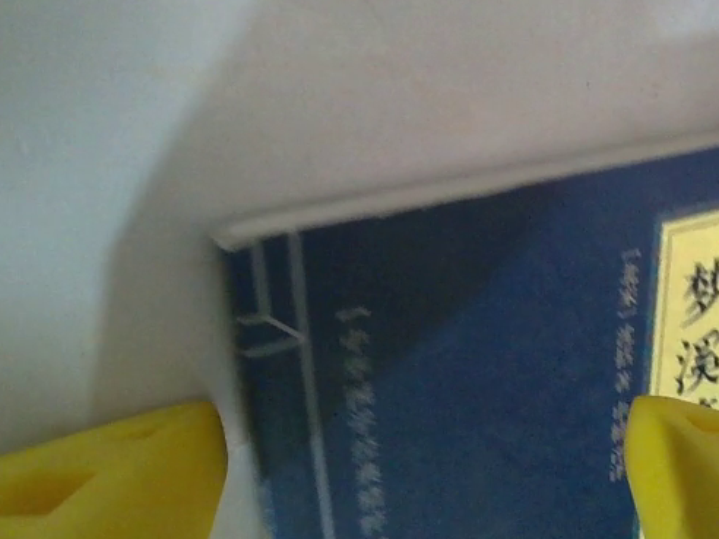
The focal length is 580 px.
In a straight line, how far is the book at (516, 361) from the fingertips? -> About 2.5 cm.
